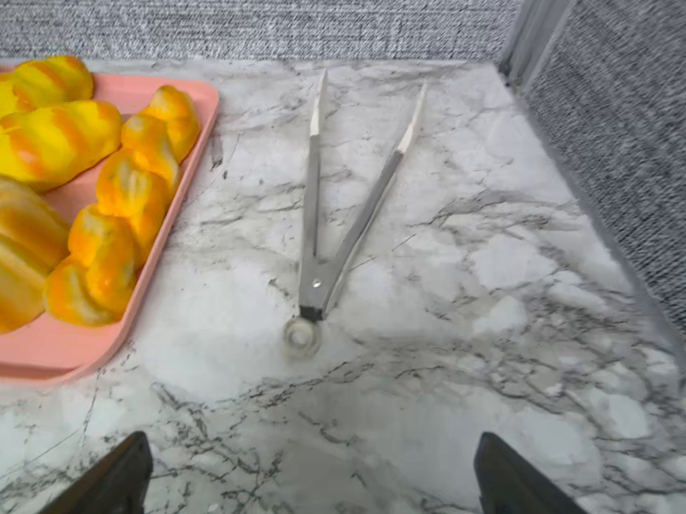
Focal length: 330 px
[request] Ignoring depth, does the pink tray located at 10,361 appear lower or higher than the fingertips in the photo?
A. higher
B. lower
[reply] A
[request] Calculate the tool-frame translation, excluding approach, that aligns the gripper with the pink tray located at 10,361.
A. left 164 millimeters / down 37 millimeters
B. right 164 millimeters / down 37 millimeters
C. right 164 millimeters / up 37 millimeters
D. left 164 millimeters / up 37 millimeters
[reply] A
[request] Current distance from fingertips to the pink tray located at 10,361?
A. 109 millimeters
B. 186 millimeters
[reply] B
